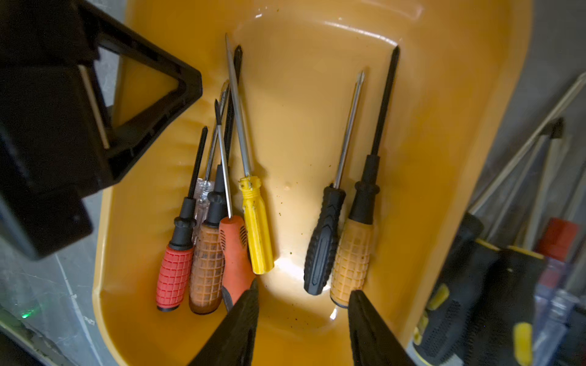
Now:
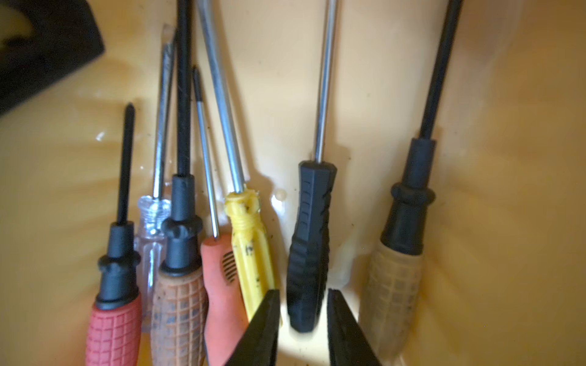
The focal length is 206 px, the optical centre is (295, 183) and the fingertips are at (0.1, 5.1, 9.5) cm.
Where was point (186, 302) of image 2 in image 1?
[215, 246]
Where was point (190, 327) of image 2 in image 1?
[215, 265]
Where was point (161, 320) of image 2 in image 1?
[198, 255]
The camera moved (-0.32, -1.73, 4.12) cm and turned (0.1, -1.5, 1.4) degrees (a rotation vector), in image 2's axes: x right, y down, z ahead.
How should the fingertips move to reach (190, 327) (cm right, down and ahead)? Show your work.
Same point in image 1: (215, 265)
Lens distortion: small
Corrected for the turn = (215, 265) rotated by (-0.1, 1.5, -1.4) degrees = (223, 266)
Disparity in y = 266 − 327 = -61 px
Pixels from centre = 266 − 183 = 83 px
Depth = (focal length × move down − pixels from centre × move ahead) ÷ disparity = (206 × (-1.73) − 83 × 4.12) ÷ (-61) = (-356.38 − 341.96) ÷ (-61) = -698.34 ÷ (-61) = 11.4 cm
Right of the camera ≈ -5.9 cm
Down from the camera ≈ 7.4 cm
Offset = (right, down, depth) − fingertips = (-5.9, 7.4, 11.4) − (0.1, 5.1, 9.5) = (-6.0, 2.3, 1.9) cm
Would closing now pinch that exact spot? no
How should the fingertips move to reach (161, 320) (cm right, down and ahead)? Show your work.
Same point in image 1: (198, 255)
Lens distortion: small
Corrected for the turn = (198, 255) rotated by (-0.1, 1.5, -1.4) degrees = (206, 257)
Disparity in y = 257 − 320 = -63 px
Pixels from centre = 257 − 183 = 74 px
Depth = (focal length × move down − pixels from centre × move ahead) ÷ disparity = (206 × (-1.73) − 74 × 4.12) ÷ (-63) = (-356.38 − 304.88) ÷ (-63) = -661.26 ÷ (-63) = 10.5 cm
Right of the camera ≈ -6.9 cm
Down from the camera ≈ 6.5 cm
Offset = (right, down, depth) − fingertips = (-6.9, 6.5, 10.5) − (0.1, 5.1, 9.5) = (-7.0, 1.4, 1.0) cm
Would closing now pinch that exact spot? no
